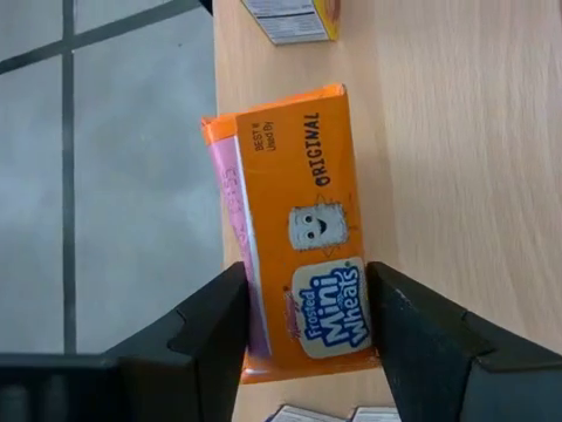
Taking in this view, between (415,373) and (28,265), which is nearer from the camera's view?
(415,373)

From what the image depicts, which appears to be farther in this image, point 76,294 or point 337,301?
point 76,294

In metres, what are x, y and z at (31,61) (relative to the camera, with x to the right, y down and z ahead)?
(-1.241, -0.741, 1.861)

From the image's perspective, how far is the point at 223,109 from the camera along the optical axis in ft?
0.819

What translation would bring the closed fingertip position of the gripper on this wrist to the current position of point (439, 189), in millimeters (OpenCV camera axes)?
(73, -31, 89)

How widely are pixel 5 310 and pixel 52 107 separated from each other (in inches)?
39.00

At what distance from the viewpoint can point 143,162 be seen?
5.093ft

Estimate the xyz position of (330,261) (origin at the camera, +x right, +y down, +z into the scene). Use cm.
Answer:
(1.2, 1.2, 8.9)

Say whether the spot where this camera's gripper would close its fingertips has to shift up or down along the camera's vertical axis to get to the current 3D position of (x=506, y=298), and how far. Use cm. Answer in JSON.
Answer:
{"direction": "down", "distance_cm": 2.2}

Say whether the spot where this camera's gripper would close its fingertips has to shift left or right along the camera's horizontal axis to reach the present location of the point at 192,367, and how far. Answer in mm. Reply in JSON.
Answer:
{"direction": "left", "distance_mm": 23}

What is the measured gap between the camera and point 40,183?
5.788 feet

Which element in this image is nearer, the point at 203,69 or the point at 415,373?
the point at 415,373

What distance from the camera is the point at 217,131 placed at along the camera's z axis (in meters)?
0.091

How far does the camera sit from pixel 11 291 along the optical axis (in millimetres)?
1776

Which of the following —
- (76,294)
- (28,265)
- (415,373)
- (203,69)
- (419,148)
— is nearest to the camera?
(415,373)

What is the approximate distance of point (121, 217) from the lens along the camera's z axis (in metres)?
1.574

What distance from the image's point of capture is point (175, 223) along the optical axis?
4.838ft

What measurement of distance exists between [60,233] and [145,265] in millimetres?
503

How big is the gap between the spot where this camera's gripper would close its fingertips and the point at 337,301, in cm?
2.0

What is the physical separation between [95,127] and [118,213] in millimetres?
417

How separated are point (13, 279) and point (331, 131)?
2.156 metres

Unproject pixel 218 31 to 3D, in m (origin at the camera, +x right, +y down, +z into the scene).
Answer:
(-0.042, -0.122, 0.256)

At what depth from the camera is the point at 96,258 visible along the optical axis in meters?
1.603

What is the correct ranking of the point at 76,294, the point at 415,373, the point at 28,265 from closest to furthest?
the point at 415,373
the point at 76,294
the point at 28,265

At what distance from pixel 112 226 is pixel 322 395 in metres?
1.558

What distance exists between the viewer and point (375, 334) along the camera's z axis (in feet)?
0.320

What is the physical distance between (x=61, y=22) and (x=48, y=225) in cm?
97.1
